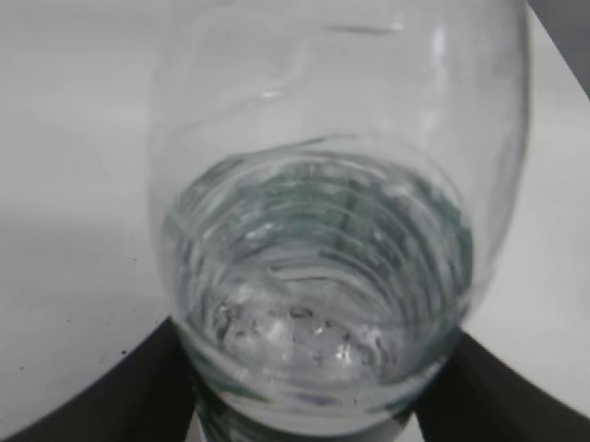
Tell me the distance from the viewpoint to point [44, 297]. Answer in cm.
About 18.6 cm.
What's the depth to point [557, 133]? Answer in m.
Around 0.269 m.
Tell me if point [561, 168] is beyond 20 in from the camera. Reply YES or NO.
NO
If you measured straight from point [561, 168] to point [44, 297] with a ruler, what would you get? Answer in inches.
Around 10.2 in.
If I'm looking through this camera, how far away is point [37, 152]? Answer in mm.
That's 247 mm.
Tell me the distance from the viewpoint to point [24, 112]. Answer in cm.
It's 27.2 cm away.
